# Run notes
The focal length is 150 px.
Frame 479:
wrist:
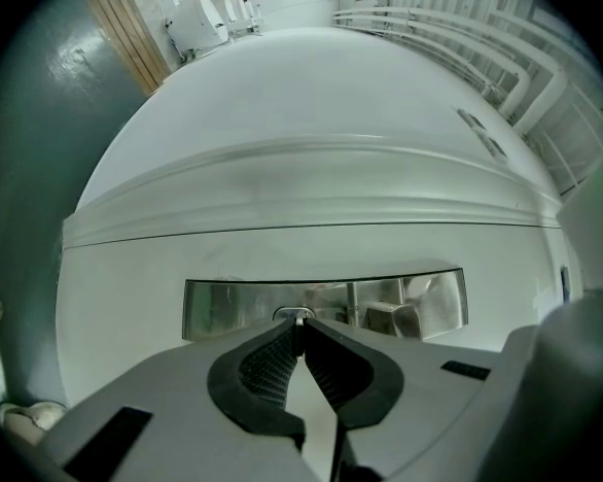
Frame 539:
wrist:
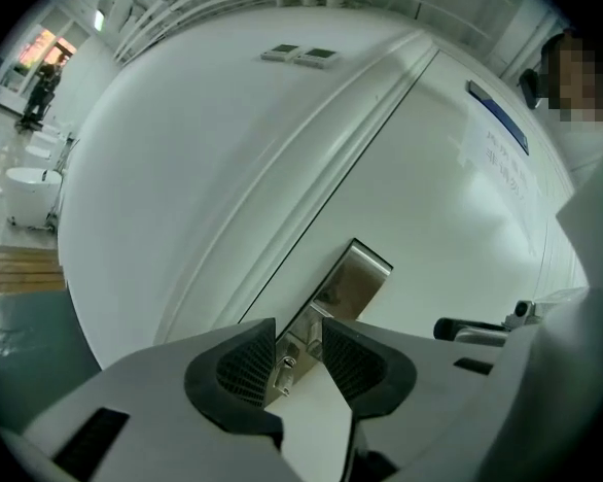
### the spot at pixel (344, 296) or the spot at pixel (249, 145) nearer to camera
The spot at pixel (344, 296)

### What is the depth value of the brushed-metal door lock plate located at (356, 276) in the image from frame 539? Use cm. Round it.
~19 cm

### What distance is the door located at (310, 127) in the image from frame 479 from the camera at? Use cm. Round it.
~19 cm

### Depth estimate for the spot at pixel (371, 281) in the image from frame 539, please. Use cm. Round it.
~19 cm

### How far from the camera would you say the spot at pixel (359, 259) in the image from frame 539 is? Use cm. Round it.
~19 cm

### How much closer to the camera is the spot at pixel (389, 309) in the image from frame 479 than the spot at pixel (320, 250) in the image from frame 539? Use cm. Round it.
12 cm

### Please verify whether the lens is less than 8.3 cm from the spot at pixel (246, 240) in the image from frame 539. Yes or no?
No

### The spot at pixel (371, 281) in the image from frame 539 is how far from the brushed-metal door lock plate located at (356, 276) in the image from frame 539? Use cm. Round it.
~2 cm

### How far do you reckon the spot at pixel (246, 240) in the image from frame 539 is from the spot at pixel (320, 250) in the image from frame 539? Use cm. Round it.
~10 cm

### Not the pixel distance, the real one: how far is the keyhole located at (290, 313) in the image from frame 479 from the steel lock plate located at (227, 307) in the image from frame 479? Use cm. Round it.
~6 cm

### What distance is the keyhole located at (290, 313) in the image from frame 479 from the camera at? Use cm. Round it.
~13 cm

